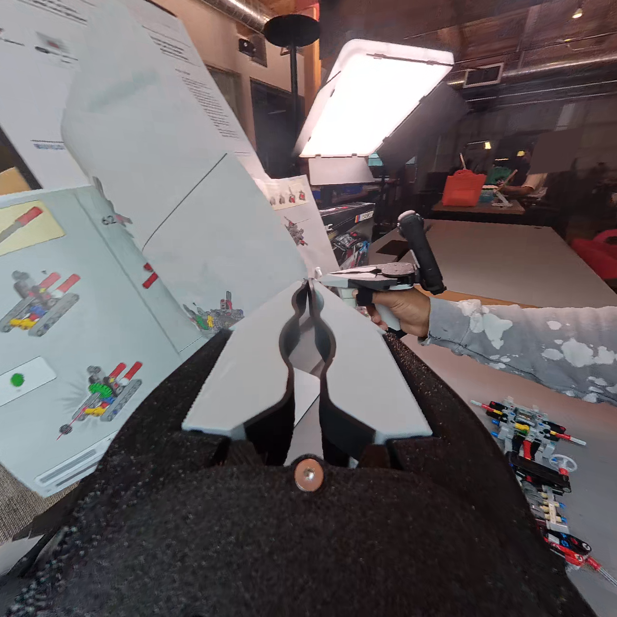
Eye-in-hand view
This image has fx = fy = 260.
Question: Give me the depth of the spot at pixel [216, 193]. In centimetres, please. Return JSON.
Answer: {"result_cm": 16.5}

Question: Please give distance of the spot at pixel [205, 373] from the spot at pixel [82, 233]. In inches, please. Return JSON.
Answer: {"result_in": 7.8}

